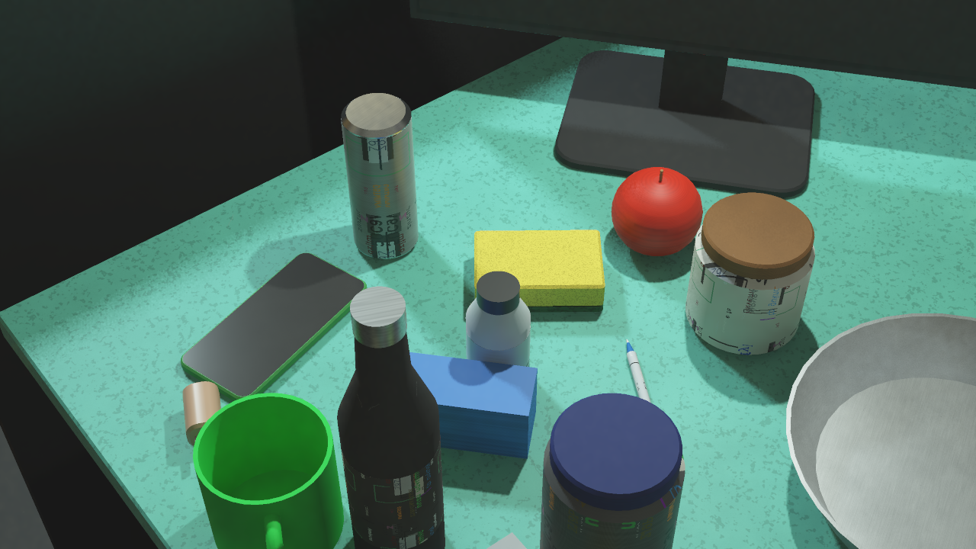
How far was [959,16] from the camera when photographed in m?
1.033

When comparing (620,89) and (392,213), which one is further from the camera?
(620,89)

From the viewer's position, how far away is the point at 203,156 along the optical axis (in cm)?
123.5

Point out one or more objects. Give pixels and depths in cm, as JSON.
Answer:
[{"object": "bottle", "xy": [499, 322], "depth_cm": 89.3}, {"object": "block", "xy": [481, 403], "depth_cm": 88.5}]

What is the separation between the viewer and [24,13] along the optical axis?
1029 millimetres

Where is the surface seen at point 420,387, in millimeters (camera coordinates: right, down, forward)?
(-39, 65, 745)

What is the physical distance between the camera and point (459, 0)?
112.9 centimetres

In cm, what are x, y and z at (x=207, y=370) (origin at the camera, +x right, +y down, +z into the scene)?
(-20.8, 7.1, 96.0)

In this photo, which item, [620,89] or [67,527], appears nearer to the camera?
[620,89]

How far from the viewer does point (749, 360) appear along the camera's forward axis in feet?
3.200

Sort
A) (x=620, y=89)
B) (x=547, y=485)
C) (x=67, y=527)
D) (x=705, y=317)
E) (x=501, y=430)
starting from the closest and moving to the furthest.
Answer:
1. (x=547, y=485)
2. (x=501, y=430)
3. (x=705, y=317)
4. (x=620, y=89)
5. (x=67, y=527)

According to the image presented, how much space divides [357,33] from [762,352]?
21.20 inches

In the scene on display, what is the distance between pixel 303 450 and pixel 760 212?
0.370m

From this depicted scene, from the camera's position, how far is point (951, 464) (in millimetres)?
902

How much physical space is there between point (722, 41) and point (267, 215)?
0.412 metres

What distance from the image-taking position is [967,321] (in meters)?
0.943

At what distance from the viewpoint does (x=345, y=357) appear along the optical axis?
979 mm

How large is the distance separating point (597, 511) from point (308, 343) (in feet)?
1.105
